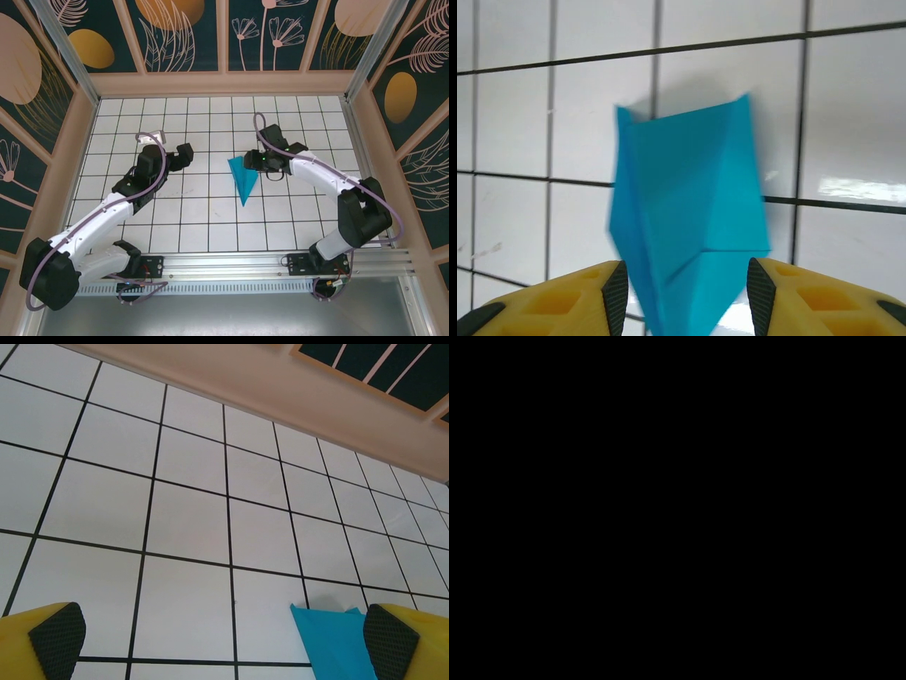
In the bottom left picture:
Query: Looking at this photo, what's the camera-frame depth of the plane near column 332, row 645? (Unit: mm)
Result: 323 millimeters.
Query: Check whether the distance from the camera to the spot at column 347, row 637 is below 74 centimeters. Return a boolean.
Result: True
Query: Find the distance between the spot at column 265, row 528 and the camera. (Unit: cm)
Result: 38.9 centimeters.
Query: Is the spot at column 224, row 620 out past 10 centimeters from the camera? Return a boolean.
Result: True
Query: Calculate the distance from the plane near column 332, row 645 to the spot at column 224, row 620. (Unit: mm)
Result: 129 millimeters.
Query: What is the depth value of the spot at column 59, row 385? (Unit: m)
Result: 0.371 meters.
